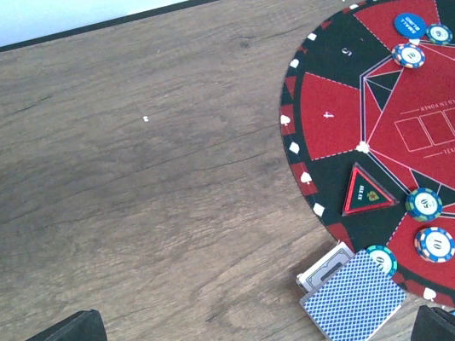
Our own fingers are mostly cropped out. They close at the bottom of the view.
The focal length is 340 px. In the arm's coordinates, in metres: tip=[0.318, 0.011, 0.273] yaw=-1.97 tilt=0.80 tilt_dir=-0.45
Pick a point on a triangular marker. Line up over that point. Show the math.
Triangular marker: pixel (366, 195)
Where the gripper would land: (246, 333)
Offset right in the image ≈ 0.142 m
Offset up in the image ≈ 0.150 m
Image right, in the arm's axes = (cos(yaw), sin(yaw)) = (cos(-1.97), sin(-1.97)) = (-0.389, -0.921)
Image up, in the arm's axes = (-sin(yaw), cos(yaw)) = (0.921, -0.389)
Move = offset right × image right + offset up × image up = 0.142 × (-0.389, -0.921) + 0.150 × (0.921, -0.389) = (0.083, -0.189) m
Goal = tip + move = (0.318, 0.011) + (0.083, -0.189) = (0.401, -0.178) m
Length of the move = √(0.083² + (-0.189)²) = 0.206 m
Lined up already (within 0.02 m)? 0.206 ≥ 0.02, so no
